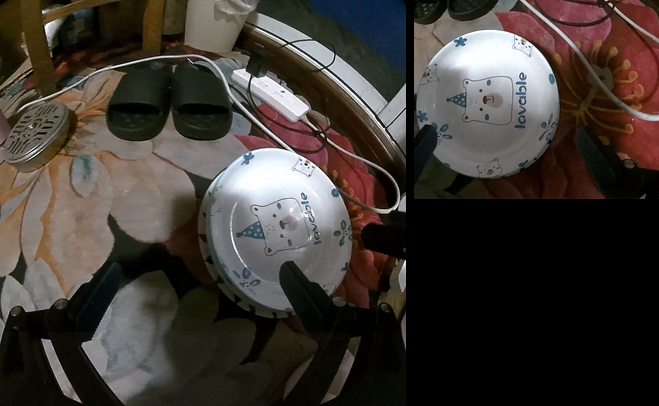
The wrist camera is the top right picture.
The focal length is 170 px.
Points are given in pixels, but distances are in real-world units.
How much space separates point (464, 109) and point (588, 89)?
7.19 inches

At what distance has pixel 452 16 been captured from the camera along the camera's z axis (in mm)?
248

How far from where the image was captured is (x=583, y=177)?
224 millimetres

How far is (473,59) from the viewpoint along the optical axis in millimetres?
215

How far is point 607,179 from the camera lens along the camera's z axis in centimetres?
7.5

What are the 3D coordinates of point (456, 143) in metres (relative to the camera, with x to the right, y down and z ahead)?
(-0.106, 0.062, 0.203)

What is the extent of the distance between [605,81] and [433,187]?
0.334 m

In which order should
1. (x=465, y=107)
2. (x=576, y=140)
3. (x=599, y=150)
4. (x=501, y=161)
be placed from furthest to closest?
(x=576, y=140) → (x=465, y=107) → (x=501, y=161) → (x=599, y=150)

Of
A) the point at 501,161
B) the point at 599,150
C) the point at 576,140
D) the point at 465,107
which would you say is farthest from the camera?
the point at 576,140

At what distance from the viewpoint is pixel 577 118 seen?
0.237 meters

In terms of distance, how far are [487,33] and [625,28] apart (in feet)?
0.818

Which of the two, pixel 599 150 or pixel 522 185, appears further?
pixel 522 185

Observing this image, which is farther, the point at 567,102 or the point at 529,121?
the point at 567,102

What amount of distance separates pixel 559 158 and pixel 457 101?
166mm

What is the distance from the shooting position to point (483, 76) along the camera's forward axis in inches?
8.52

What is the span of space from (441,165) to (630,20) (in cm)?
41.0

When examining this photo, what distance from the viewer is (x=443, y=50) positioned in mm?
192

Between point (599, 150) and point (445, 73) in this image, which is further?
point (445, 73)

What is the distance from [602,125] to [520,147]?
12.6cm

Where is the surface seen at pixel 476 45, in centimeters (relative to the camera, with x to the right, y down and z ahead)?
(-8.1, -7.3, 20.6)

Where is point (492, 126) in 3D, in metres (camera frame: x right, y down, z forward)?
(-0.055, 0.036, 0.208)

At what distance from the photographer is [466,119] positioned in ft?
0.687

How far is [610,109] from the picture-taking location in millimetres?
240
